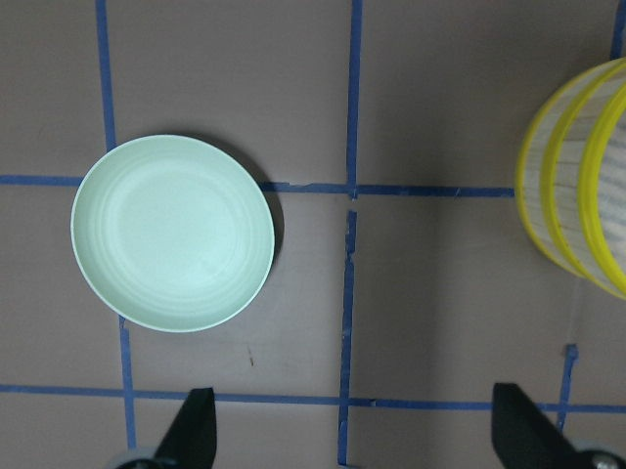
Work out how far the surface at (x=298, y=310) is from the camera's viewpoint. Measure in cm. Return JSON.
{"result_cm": 48.8}
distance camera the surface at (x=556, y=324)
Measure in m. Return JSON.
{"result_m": 0.485}
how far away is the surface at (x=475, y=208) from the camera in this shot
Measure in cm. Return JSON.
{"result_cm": 46.2}
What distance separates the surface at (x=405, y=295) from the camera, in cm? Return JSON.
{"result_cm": 48.2}
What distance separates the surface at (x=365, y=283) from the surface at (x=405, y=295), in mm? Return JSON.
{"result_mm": 45}
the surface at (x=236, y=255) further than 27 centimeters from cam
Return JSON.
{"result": true}
